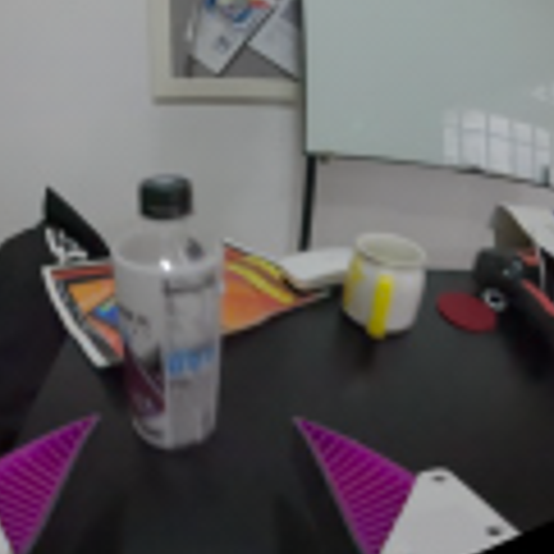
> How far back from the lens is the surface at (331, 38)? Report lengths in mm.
700
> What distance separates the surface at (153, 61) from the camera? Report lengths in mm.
1017
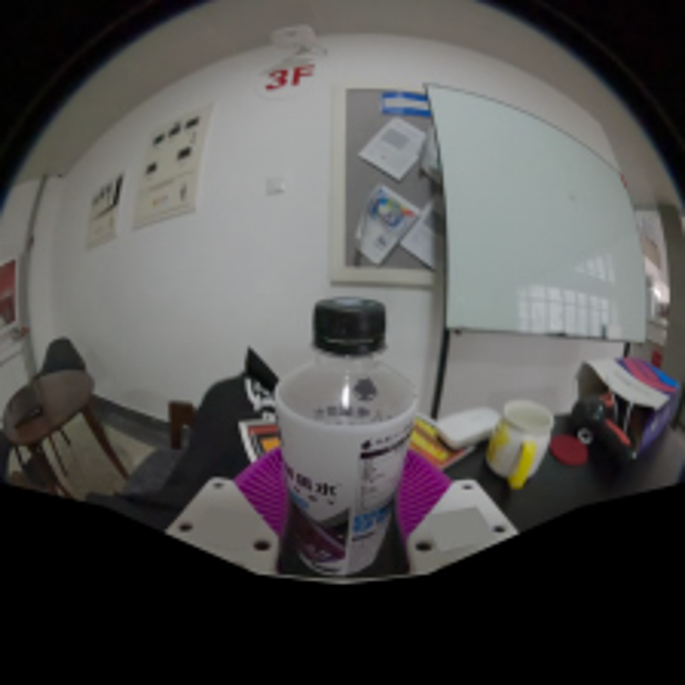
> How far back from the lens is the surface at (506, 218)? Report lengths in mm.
603
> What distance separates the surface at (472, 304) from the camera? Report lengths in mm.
653
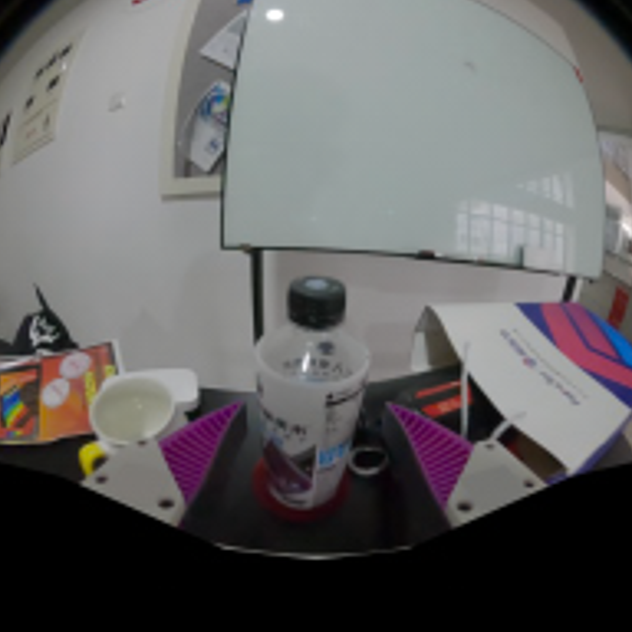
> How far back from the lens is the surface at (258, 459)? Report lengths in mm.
253
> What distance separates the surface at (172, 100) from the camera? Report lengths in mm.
701
